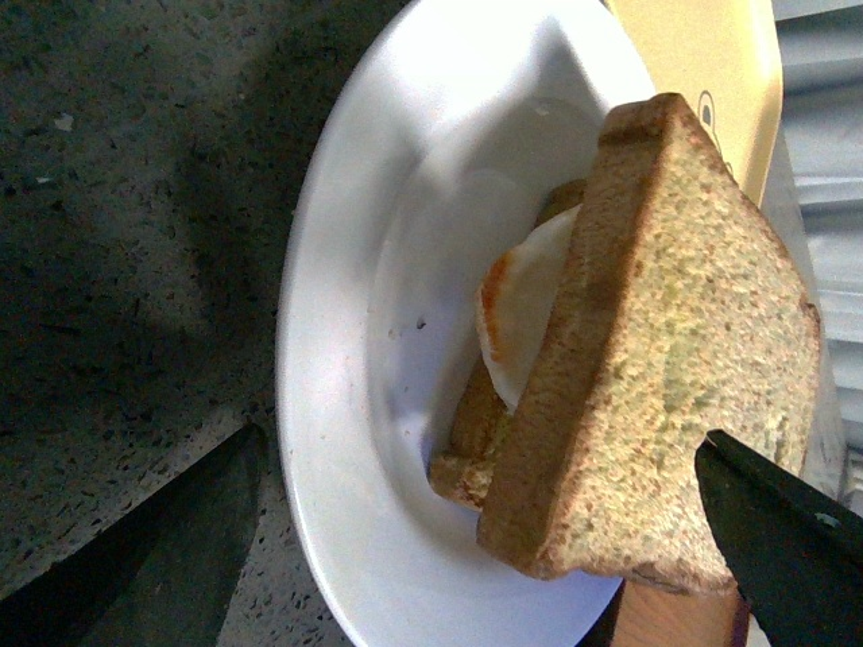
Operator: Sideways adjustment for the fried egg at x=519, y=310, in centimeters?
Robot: Roughly 1.5 centimeters right.
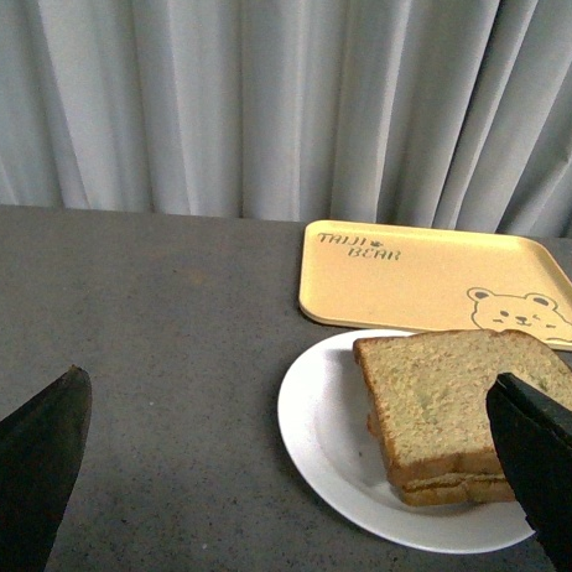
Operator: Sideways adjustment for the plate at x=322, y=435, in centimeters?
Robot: Roughly 5.3 centimeters right.
